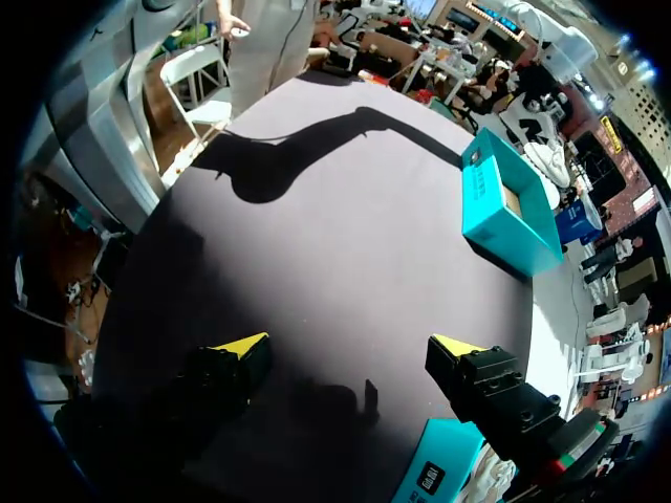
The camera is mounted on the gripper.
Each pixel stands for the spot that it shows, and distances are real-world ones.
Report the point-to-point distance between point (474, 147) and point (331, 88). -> approx. 20.0 in
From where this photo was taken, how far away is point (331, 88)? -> approx. 23.3 in
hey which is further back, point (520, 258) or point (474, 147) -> point (474, 147)
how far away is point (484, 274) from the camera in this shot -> approx. 18.2 in
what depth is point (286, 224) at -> approx. 14.7 in
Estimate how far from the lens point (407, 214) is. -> approx. 17.9 in
